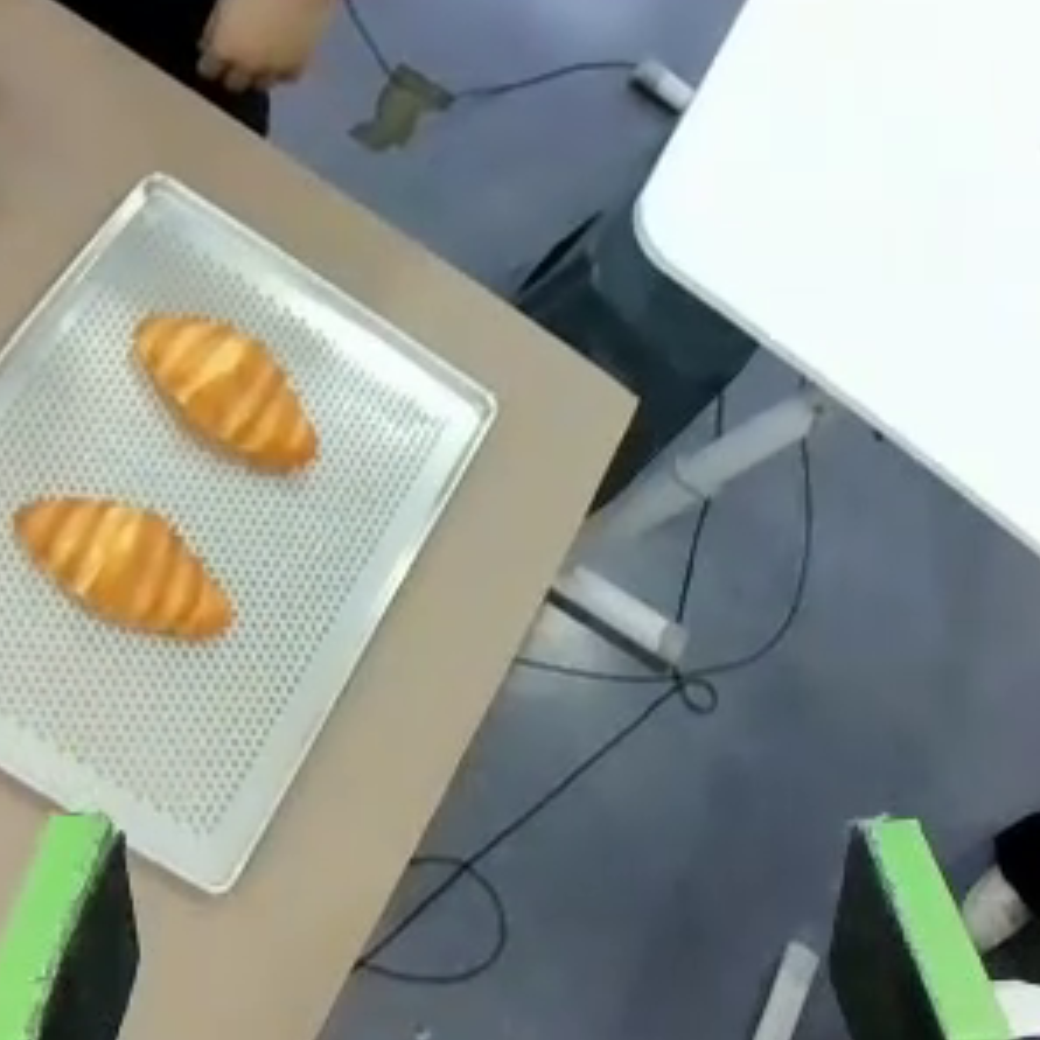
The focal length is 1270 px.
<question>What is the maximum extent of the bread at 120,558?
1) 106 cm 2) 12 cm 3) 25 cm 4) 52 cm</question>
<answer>2</answer>
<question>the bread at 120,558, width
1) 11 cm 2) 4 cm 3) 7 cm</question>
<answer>3</answer>
